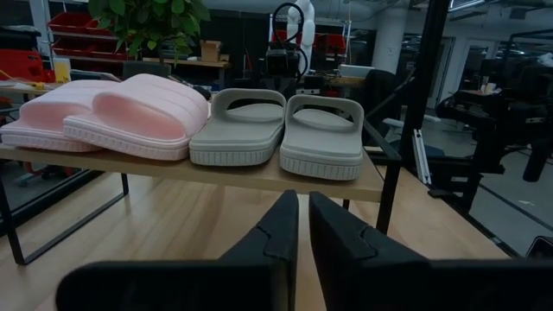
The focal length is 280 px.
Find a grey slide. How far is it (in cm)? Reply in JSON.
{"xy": [321, 148], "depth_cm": 26.1}
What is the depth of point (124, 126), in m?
0.261
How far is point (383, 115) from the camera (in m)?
0.749
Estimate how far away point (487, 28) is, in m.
4.123
